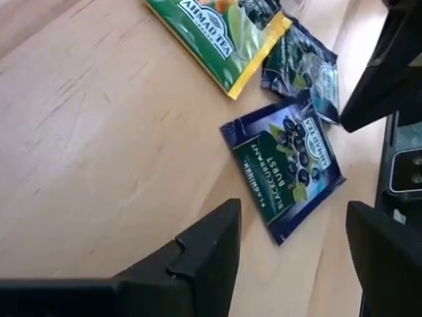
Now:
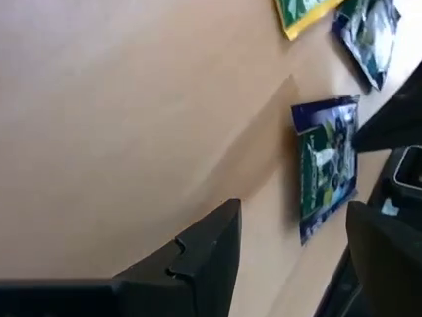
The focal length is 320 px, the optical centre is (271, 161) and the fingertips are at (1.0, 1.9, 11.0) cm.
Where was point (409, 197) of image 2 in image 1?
[411, 201]
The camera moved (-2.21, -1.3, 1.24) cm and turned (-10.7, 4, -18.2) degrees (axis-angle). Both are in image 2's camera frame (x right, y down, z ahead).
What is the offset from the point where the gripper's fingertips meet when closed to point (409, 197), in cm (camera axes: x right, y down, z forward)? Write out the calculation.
In image 1: (411, 201)
Lens distortion: small
With the camera's turn undone = (411, 201) rotated by (10.7, -4, 18.2) degrees = (374, 178)
Parallax in x = 374 − 409 = -35 px
Pixels from centre = 374 − 271 = 103 px
Depth = (focal length × move right − pixels from centre × move ahead) / parallax = (320 × (-2.21) − 103 × 1.24) / (-35) = (-707.2 − 127.72) / (-35) = -834.92 / (-35) = 23.9 cm
Right of the camera = (x − centre x) × depth / focal length = (409 − 271) × 23.9 / 320 = 10.3 cm
Down from the camera = (y − centre y) × depth / focal length = (197 − 161) × 23.9 / 320 = 2.7 cm
Offset = (right, down, depth) − fingertips = (10.3, 2.7, 23.9) − (1.0, 1.9, 11.0) = (9.3, 0.8, 12.9) cm
If I closed now, would that point be between the fingertips? no
